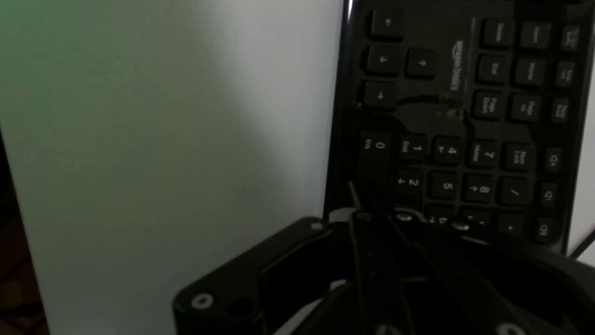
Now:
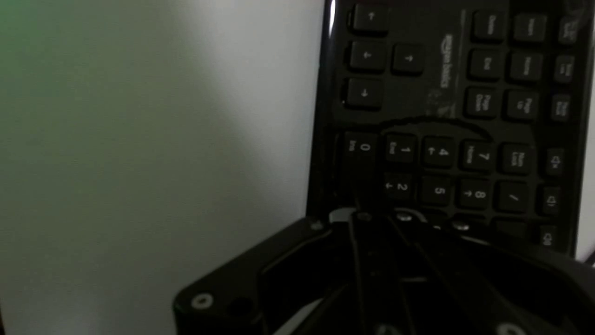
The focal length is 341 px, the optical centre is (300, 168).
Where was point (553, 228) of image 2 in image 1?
[549, 220]
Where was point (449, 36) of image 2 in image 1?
[459, 42]
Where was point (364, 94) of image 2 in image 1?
[380, 96]
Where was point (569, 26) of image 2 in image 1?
[571, 34]
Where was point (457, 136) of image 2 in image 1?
[464, 136]
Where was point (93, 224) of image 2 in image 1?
[125, 216]
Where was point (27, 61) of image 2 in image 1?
[59, 62]
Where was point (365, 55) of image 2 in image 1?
[381, 59]
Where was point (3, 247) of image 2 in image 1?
[42, 236]
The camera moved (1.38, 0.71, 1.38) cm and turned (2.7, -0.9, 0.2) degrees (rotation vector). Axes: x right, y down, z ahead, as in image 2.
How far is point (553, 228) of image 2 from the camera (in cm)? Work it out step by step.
In image 1: (549, 220)
Lens distortion: small
Without the rotation = (549, 220) rotated by (-2.7, 0.9, -0.2) degrees = (560, 236)
Shift in y = 236 − 228 = 8 px, too small to triangulate
Estimated depth ≈ 16.9 cm
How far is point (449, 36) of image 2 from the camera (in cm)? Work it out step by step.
In image 1: (459, 42)
Lens distortion: small
Without the rotation = (459, 42) rotated by (-2.7, 0.9, -0.2) degrees = (463, 59)
Shift in y = 59 − 36 = 23 px
Pixels from centre = 59 − 168 = -109 px
Depth = (focal length × move down − pixels from centre × move ahead) ÷ shift = (341 × 0.71 − (-109) × 1.38) ÷ 23 = (242.11 − (-150.42)) ÷ 23 = 392.53 ÷ 23 = 17.1 cm
